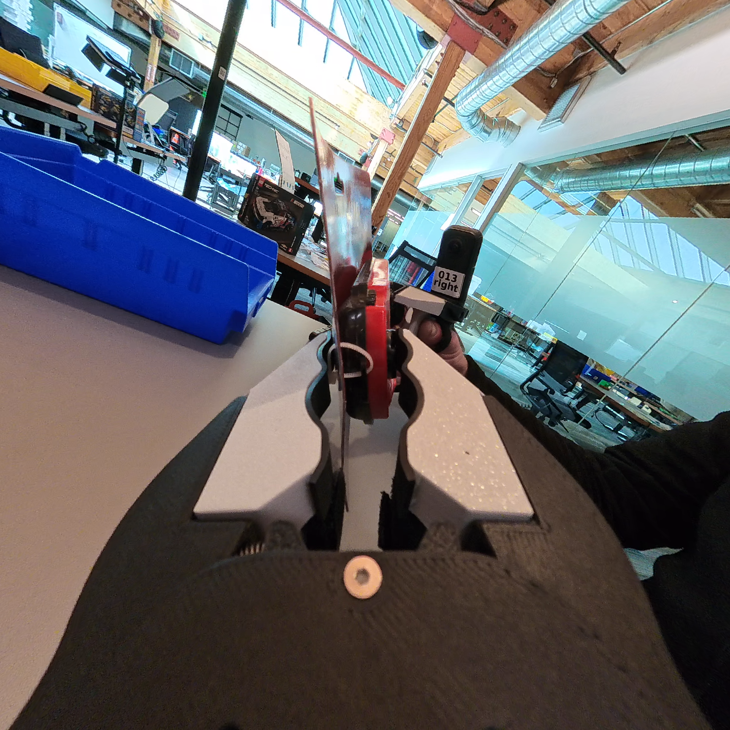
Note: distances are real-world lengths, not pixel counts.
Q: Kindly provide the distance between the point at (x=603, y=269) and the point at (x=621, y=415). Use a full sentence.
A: The distance separating the point at (x=603, y=269) and the point at (x=621, y=415) is roughly 1609 millimetres.
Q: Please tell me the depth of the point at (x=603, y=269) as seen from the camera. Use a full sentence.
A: In this image, the depth of the point at (x=603, y=269) is roughly 3209 millimetres.
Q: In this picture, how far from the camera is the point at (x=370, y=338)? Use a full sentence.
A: In this image, the depth of the point at (x=370, y=338) is roughly 119 millimetres.
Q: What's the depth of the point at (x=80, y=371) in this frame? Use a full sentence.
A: Measured from the camera, the point at (x=80, y=371) is 231 millimetres away.
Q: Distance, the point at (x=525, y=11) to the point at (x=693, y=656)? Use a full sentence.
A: The direct distance between the point at (x=525, y=11) and the point at (x=693, y=656) works out to 4687 millimetres.
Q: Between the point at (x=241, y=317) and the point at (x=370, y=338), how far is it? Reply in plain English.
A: Straight-line distance, the point at (x=370, y=338) to the point at (x=241, y=317): 257 millimetres.
